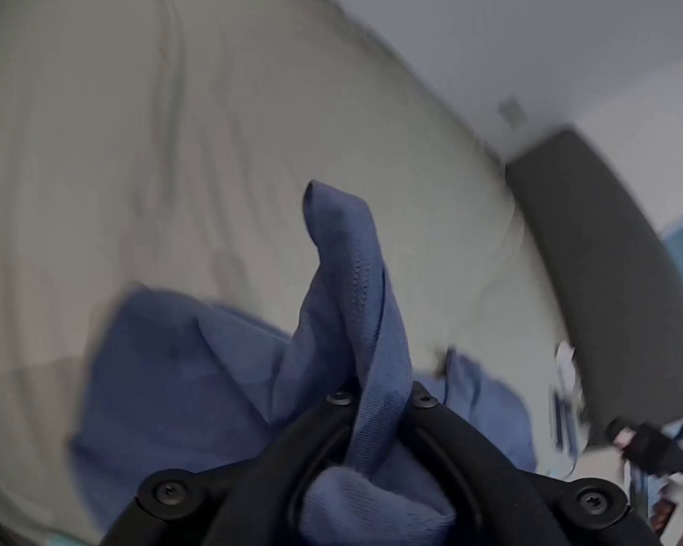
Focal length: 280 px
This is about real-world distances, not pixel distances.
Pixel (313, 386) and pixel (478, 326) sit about 36.1 cm from each other.
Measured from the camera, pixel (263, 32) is 38.4 cm away.
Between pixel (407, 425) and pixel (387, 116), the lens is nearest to pixel (407, 425).
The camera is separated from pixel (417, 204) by 44.1 cm.
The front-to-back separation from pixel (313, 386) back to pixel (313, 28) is 42.6 cm.
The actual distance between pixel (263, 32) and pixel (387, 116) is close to 31.0 cm.
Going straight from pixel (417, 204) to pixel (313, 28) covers 54.7 cm.
